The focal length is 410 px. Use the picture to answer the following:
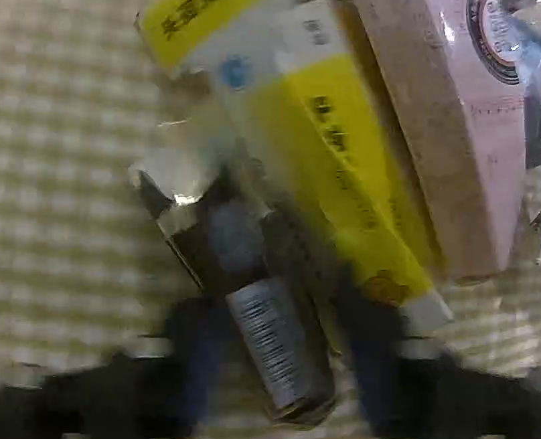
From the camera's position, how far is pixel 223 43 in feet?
0.338

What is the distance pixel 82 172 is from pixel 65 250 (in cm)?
2.3

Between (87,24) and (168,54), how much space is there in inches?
1.26

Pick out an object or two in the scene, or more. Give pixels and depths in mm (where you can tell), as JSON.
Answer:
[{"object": "small dark box", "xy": [256, 288]}, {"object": "pink carton", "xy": [450, 67], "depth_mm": 94}]

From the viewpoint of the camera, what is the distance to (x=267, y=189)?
0.110 meters

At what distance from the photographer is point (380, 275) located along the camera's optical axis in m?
0.108

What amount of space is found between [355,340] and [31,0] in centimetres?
14.0

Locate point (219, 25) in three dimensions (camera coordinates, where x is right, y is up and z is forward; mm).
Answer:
(-14, 52, 102)

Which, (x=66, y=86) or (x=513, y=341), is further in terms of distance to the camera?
(x=513, y=341)

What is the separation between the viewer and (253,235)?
10.8cm

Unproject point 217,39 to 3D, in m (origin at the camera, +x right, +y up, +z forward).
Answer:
(-0.015, 0.048, 0.104)

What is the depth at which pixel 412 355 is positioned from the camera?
0.264ft

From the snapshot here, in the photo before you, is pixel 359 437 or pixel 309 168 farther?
pixel 359 437

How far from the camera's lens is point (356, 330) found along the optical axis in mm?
93

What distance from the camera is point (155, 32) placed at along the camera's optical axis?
0.113 m

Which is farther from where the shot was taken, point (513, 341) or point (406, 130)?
point (513, 341)

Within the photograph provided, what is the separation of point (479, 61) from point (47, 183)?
128mm

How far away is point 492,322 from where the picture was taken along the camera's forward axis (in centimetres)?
18.4
